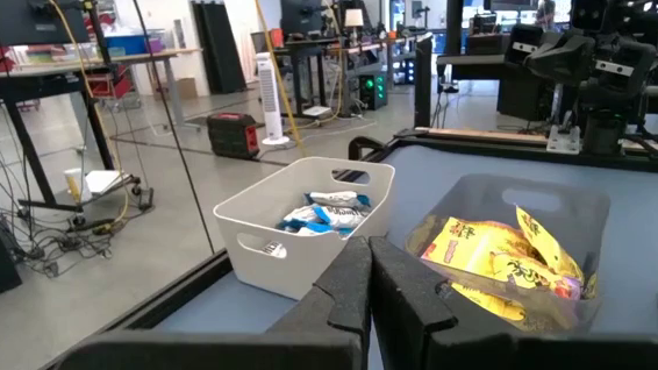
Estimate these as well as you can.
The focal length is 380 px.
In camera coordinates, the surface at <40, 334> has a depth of 154 centimetres.
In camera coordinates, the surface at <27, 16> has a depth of 209 centimetres.
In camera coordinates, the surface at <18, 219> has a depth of 257 centimetres.
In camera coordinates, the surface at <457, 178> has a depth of 62 centimetres.
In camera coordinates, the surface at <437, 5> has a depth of 445 centimetres.
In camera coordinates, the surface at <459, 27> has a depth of 111 centimetres.
